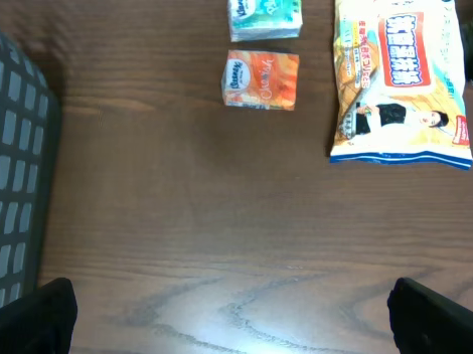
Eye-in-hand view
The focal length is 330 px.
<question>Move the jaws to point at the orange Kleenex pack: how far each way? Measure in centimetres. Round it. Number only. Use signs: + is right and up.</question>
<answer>3, 3</answer>
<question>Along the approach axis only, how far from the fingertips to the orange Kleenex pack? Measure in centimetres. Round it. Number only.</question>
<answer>27</answer>
